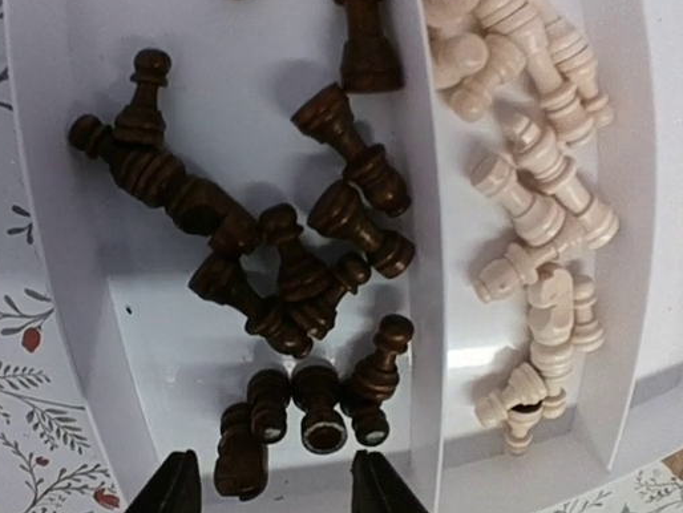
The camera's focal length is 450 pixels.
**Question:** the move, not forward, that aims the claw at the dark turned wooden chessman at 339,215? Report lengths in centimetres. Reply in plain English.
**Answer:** In its own frame, the gripper should go toward the dark turned wooden chessman at 339,215 by 1.7 centimetres to the right and 4.0 centimetres up.

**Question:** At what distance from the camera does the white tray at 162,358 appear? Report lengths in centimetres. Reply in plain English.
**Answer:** The white tray at 162,358 lies at roughly 15.0 centimetres from the camera.

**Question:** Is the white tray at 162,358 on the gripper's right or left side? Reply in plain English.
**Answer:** To grasp the white tray at 162,358, the jaws have to slide left.

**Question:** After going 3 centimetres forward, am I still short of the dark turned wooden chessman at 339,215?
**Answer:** Yep.

